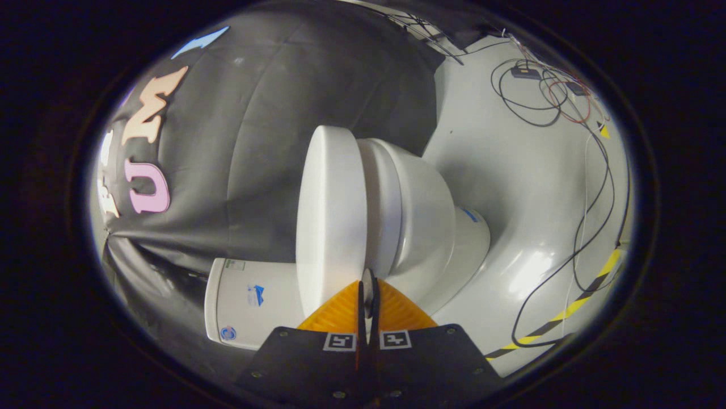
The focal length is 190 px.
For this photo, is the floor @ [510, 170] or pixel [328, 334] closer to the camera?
pixel [328, 334]
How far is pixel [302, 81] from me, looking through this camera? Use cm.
about 40.2 cm
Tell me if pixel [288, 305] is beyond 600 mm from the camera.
no
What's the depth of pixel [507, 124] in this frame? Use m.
about 0.318 m
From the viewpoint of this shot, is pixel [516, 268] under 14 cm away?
no
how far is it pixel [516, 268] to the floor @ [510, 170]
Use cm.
about 24.8 cm
